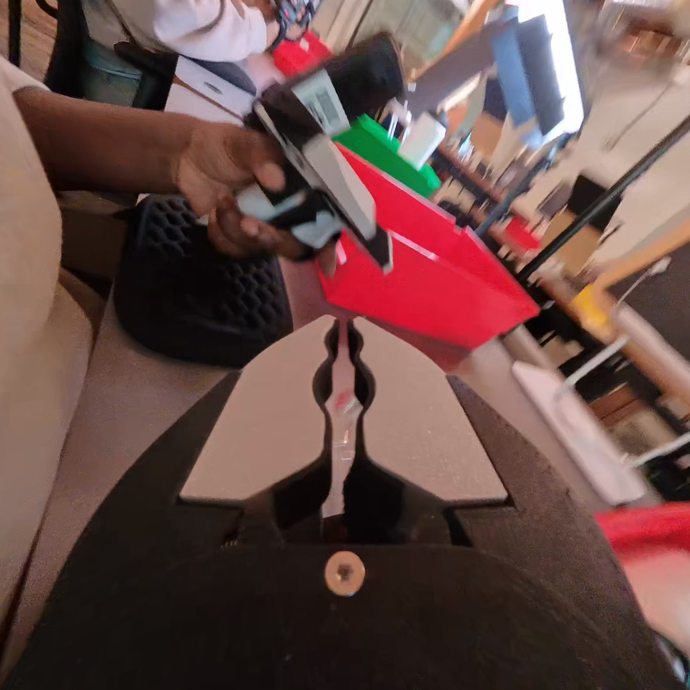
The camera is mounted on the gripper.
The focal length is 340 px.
The extra depth of the red bin @ x=421, y=287 over the spot at x=560, y=482 is 0.296 m.
distance from the spot at x=386, y=350 to the green bin @ x=381, y=148 is roughly 0.756 m
The distance from the camera to the spot at x=637, y=132 is 4.245 m.
From the viewpoint of this photo, the green bin @ x=381, y=148 is 0.725 m away.
Along the camera's viewing axis, the spot at x=386, y=350 is 0.106 m out.
Comparing how far the spot at x=519, y=128 and the spot at x=631, y=297 are from the camera, the farther is the spot at x=519, y=128.
